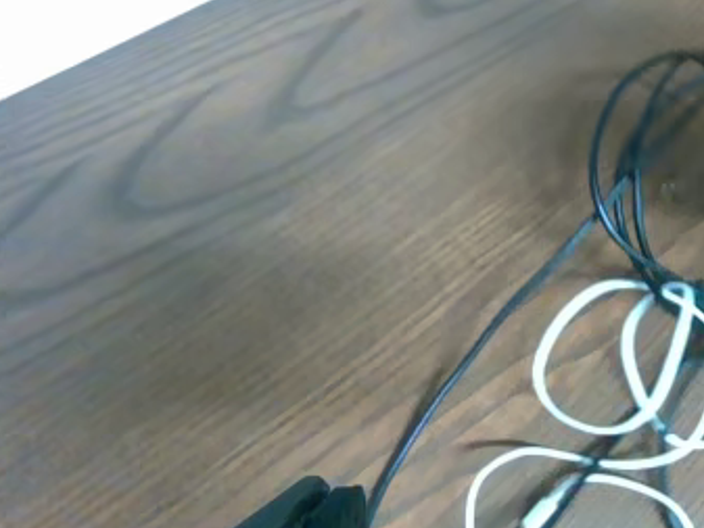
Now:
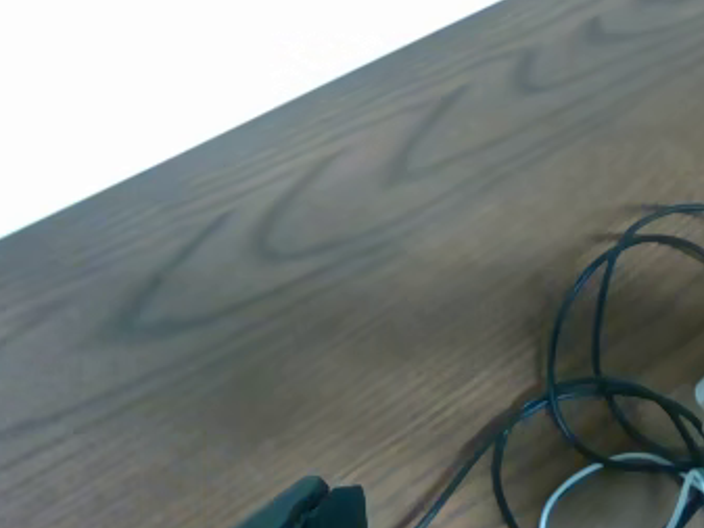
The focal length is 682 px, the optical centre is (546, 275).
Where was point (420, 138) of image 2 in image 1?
[310, 69]
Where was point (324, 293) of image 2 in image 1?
[197, 253]
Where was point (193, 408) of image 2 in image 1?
[39, 395]
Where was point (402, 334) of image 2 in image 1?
[291, 297]
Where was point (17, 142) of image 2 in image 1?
out of view
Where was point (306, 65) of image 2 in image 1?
out of view
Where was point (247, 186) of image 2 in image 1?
[101, 131]
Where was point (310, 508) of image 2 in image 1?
on the gripper
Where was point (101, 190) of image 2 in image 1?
out of view
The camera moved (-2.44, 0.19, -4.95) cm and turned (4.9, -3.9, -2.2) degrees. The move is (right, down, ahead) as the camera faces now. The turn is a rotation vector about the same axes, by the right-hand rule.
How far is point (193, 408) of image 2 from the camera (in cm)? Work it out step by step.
Same point in image 1: (39, 395)
Lens distortion: too large to triangulate
Estimated depth ≈ 38.7 cm
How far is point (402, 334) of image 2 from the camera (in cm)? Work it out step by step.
Same point in image 1: (291, 297)
Lens distortion: small
Without the rotation = (291, 297) rotated by (-4.9, 3.9, 2.2) degrees = (340, 346)
Disparity in x = 340 - 402 = -62 px
Pixels from centre = 340 - 546 = -206 px
Depth = (focal length · move right - pixels from centre · move ahead) / disparity = (682 · (-2.44) - (-206) · (-4.95)) / (-62) = (-1664.08 - 1019.7) / (-62) = -2683.78 / (-62) = 43.3 cm
